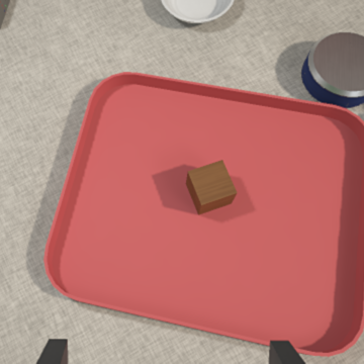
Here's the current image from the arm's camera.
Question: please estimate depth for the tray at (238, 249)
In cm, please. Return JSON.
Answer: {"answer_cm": 45.1}

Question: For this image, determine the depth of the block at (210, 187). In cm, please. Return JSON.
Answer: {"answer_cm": 43.2}

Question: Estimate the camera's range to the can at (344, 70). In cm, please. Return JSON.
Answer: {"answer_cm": 49.0}

